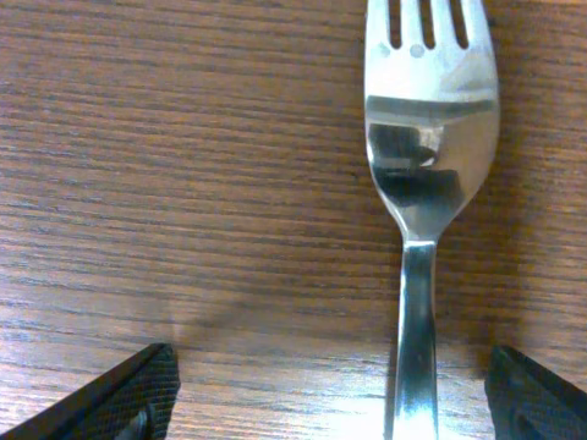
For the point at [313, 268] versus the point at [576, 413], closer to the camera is the point at [576, 413].
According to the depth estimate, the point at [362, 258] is 9.6 centimetres from the camera.
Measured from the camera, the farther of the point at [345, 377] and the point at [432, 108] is the point at [345, 377].
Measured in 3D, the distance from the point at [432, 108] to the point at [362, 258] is 3.9 centimetres.
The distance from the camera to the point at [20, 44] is 9.7 centimetres.
